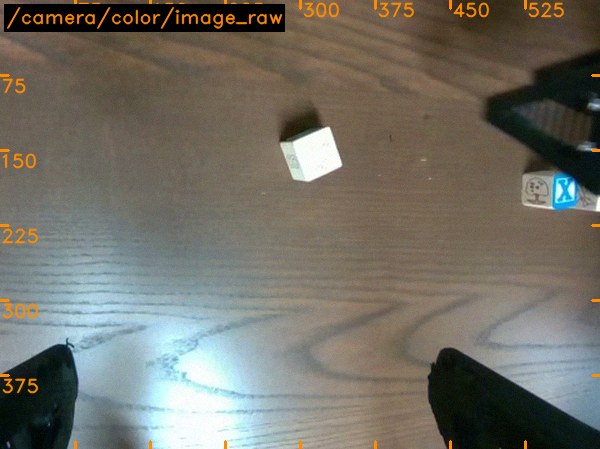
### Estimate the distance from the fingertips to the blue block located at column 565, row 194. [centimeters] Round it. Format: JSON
{"answer_cm": 38}

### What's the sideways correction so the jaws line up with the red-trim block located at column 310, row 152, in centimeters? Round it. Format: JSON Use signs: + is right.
{"right_cm": 4}

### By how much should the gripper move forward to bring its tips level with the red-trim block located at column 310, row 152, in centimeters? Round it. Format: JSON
{"answer_cm": 21}

